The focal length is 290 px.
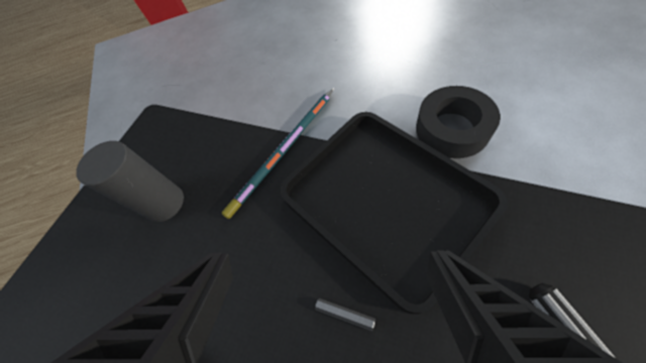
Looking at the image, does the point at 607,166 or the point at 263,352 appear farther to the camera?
the point at 607,166

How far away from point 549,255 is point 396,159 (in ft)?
0.368

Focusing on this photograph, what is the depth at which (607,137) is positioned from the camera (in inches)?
8.14

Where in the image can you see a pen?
[276,156]

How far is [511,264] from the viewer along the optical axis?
176 mm

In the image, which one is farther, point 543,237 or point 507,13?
point 507,13

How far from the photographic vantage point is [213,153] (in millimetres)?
249

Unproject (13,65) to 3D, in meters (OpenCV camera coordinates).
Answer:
(-2.036, -0.767, 1.880)

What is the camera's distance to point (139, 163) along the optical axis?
0.612 feet

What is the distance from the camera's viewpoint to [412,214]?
0.196m

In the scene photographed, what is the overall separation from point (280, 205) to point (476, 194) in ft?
0.460

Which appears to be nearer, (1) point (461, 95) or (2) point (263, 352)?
(2) point (263, 352)

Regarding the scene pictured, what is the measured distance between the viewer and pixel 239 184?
0.756 ft

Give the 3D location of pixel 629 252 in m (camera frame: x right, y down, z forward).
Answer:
(0.182, 0.042, 0.170)

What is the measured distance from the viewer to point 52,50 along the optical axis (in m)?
1.897

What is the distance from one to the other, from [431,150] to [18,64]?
277.1 cm

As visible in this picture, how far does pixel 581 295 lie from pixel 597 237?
0.040m

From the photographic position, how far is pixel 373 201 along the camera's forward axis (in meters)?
0.204

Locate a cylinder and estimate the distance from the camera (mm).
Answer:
(129, 180), 180 mm
